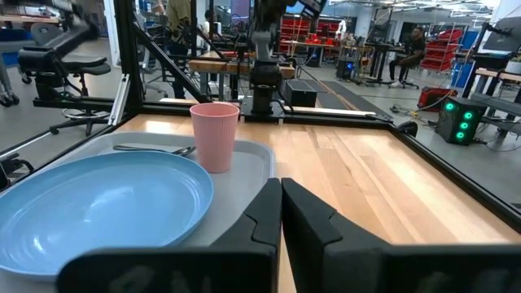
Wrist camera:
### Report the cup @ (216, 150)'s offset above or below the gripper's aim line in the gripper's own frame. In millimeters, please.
down 107 millimeters

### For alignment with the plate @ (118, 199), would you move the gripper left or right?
left

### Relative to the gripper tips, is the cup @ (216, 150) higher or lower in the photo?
higher

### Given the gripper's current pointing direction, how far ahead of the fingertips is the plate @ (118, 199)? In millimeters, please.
215 millimeters

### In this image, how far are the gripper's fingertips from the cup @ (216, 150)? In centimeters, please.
34.0 centimeters

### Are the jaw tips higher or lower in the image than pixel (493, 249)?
higher

